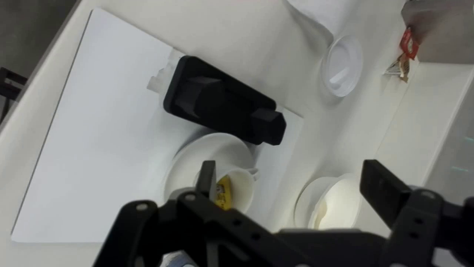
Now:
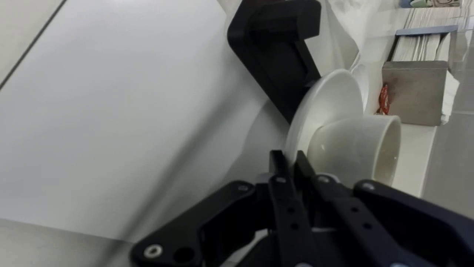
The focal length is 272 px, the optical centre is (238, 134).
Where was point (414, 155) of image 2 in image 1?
[443, 100]
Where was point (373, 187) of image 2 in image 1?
on the gripper
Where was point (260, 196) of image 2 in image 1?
on the gripper
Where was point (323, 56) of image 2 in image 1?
[288, 53]
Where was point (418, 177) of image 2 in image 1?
[442, 124]
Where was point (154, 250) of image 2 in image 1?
on the gripper
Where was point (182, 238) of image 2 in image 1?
on the gripper
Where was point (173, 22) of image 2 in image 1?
[117, 116]
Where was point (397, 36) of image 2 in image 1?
out of view
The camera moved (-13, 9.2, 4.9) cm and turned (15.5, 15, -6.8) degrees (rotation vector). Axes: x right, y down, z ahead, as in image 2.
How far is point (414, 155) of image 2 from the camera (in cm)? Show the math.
Same point in image 1: (443, 100)
Lens distortion: small
With the camera's turn undone = (443, 100) rotated by (-15.5, -15, 6.8) degrees = (348, 192)
Parallax in x = 348 - 414 = -66 px
Pixels from centre = 348 - 238 = 110 px
Depth = (focal length * move right - pixels from centre * move ahead) / parallax = (272 * (-13) - 110 * 4.9) / (-66) = (-3536 - 539) / (-66) = -4075 / (-66) = 61.7 cm
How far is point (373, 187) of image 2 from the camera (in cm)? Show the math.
Same point in image 1: it moves with the camera, so can't triangulate
Depth by eye: about 11.8 cm
